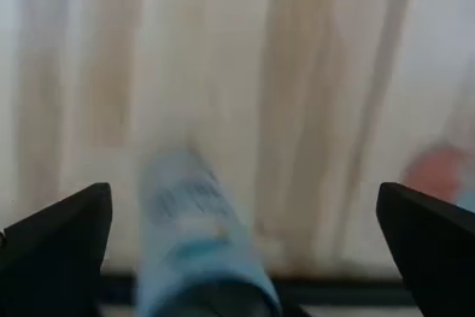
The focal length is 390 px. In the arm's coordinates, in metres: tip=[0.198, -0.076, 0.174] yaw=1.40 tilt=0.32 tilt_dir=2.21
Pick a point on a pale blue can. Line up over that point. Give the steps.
Pale blue can: pixel (200, 244)
Where the gripper would land: (170, 131)
Error right in the image ≈ -0.001 m
Error up in the image ≈ -0.037 m
Image right, in the arm's axes = (cos(yaw), sin(yaw)) = (cos(1.40), sin(1.40)) = (0.170, 0.985)
Image up, in the arm's axes = (-sin(yaw), cos(yaw)) = (-0.985, 0.170)
Move = error right × image right + error up × image up = -0.001 × (0.170, 0.985) + (-0.037) × (-0.985, 0.170) = (0.036, -0.007) m
Goal = tip + move = (0.198, -0.076) + (0.036, -0.007) = (0.234, -0.083) m
Distance to move = √(0.036² + (-0.007)²) = 0.037 m
Lined up before moving (within 0.02 m)? 0.037 ≥ 0.02, so no
